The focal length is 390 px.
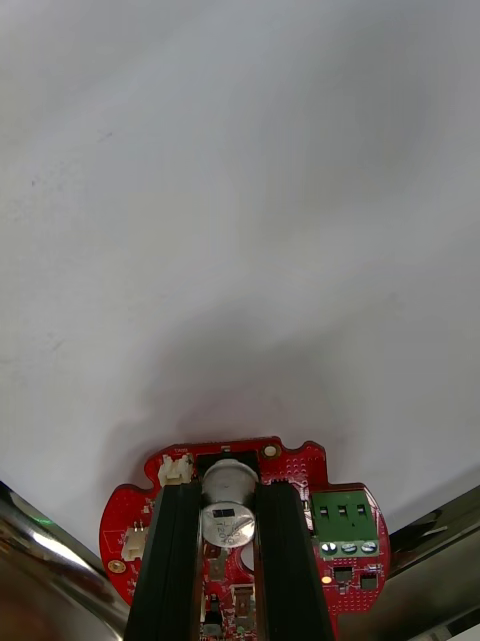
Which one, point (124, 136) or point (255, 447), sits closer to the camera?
point (124, 136)

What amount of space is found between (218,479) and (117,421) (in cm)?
3.9

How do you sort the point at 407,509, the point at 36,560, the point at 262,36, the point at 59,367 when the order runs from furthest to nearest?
the point at 407,509, the point at 36,560, the point at 59,367, the point at 262,36

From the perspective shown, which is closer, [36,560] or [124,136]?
[124,136]

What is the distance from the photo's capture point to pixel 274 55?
92mm

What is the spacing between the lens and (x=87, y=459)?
0.128m

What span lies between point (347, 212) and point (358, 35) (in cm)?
4.2

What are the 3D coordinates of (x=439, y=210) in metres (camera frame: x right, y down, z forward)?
(0.060, -0.029, 0.112)

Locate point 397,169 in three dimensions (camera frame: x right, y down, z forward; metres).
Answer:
(0.045, -0.038, 0.106)

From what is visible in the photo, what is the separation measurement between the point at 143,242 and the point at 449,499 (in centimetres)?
15.7

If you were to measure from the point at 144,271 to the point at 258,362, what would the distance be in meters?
0.044

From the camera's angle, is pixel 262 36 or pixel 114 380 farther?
pixel 114 380

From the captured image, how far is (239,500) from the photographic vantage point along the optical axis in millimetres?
98

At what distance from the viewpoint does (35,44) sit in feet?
0.279

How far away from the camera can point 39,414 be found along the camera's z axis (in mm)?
119

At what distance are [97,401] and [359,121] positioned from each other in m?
0.108

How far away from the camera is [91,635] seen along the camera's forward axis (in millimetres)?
149

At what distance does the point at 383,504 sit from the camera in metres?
0.154

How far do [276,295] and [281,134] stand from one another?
0.043 m

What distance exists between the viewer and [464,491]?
0.158 metres

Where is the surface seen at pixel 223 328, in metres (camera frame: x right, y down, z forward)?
(-0.002, 0.005, 0.116)

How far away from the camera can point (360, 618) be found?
0.152 m

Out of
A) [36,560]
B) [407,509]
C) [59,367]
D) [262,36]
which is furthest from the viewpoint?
[407,509]
